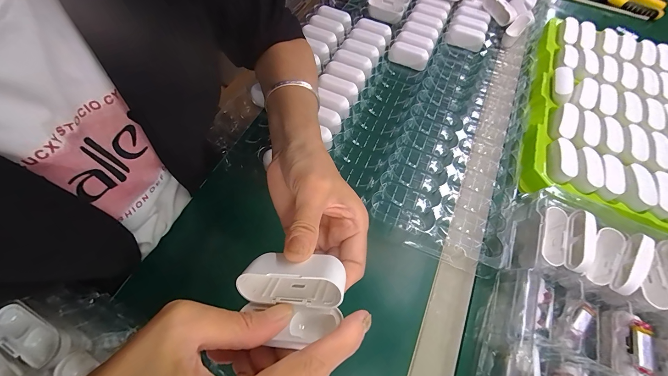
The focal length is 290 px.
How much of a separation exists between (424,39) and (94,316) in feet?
1.855

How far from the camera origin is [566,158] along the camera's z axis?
0.366m

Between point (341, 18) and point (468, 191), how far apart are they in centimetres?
36.5

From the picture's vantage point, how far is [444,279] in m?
0.321

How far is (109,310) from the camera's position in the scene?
28.1cm

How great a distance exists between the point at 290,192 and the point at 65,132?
15.1 cm

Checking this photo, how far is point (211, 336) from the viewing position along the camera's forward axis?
143mm

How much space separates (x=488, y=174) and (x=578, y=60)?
28.2 cm

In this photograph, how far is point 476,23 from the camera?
1.646 ft

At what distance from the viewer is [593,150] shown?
37.7cm

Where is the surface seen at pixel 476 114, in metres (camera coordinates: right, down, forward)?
(0.216, -0.112, 0.435)

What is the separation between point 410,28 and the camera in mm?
485

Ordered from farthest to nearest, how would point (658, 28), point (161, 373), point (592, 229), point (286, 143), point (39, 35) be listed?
1. point (658, 28)
2. point (592, 229)
3. point (286, 143)
4. point (39, 35)
5. point (161, 373)

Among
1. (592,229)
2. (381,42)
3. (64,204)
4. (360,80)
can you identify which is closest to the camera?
(64,204)

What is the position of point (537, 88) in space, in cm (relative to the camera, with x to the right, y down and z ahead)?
(31.7, -15.5, 44.6)

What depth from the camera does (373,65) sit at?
0.450 meters

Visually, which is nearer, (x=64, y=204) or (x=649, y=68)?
(x=64, y=204)

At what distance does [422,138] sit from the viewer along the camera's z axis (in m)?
0.408

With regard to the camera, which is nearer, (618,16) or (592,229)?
(592,229)

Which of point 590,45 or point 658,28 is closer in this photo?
point 590,45

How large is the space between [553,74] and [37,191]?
613mm

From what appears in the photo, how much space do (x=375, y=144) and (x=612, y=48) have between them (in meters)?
0.457

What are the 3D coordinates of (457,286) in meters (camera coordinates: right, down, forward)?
(0.136, 0.109, 0.317)
